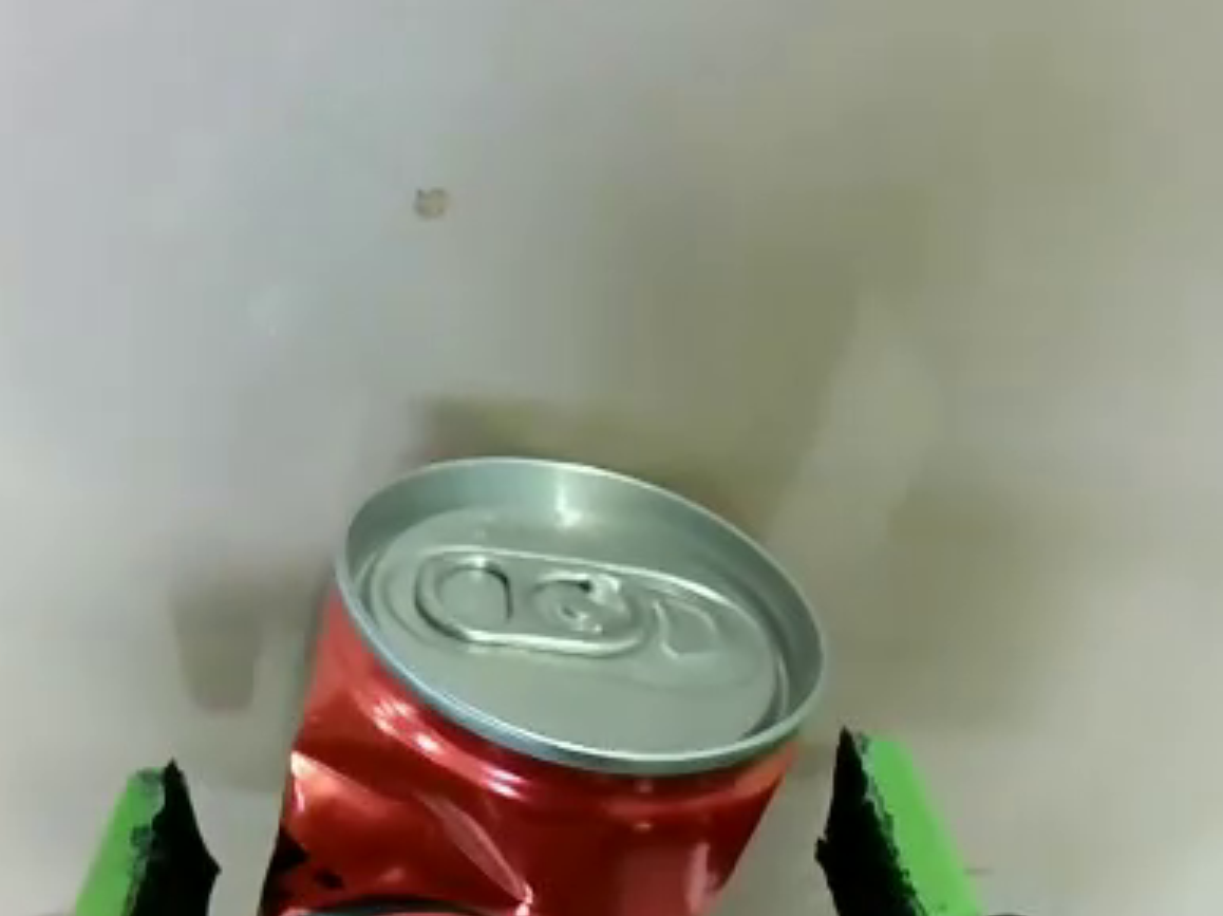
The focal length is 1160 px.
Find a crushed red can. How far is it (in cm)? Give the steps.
Location: (562, 692)
Edge pixels: (289, 791), (710, 896)
Apparent span = sqrt((710 - 289)^2 + (896 - 791)^2) = 434 px
True span ≈ 4.5 cm
Distance from the camera = focal length * true span / apparent span = 1160 * 4.5 / 434 = 12.0 cm
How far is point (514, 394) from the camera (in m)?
0.130
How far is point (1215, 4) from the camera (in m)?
0.100
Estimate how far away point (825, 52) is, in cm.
10.9
